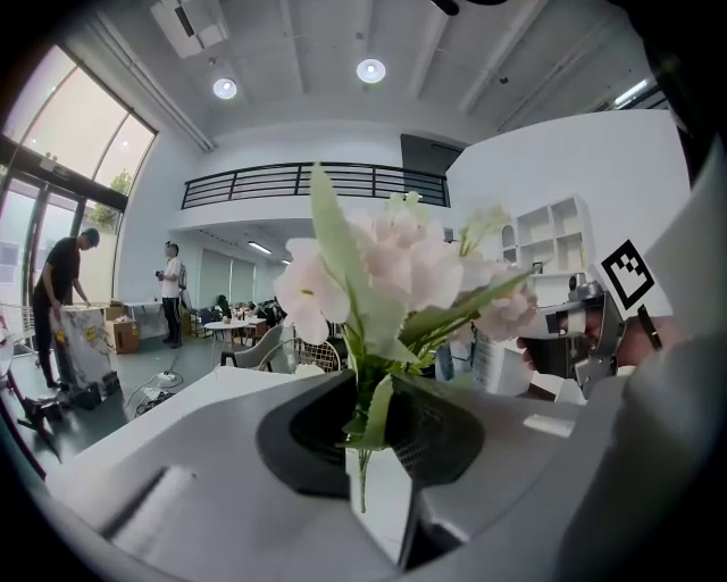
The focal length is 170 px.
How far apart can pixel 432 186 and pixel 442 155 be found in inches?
67.42

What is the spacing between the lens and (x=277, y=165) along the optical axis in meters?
3.08

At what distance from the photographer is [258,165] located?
3.10m

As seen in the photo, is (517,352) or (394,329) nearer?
(394,329)

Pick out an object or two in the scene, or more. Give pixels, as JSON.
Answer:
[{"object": "flowers", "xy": [398, 272]}]

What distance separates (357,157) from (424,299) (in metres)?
4.33

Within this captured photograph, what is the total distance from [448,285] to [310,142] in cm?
477.7

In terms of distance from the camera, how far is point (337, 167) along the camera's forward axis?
3219 mm

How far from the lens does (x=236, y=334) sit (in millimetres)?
2928

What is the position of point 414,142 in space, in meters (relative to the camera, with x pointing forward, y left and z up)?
(3.703, -1.385, 3.891)

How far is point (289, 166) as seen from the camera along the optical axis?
3.10 metres

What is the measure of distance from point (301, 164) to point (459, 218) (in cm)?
344.6

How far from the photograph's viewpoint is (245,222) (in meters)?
2.99

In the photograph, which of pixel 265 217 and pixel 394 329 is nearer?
pixel 394 329

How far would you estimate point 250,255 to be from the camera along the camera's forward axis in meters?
5.79

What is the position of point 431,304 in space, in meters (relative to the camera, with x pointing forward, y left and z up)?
(0.089, -0.037, -0.009)

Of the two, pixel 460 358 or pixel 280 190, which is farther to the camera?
pixel 280 190

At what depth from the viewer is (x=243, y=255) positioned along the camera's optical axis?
18.817ft
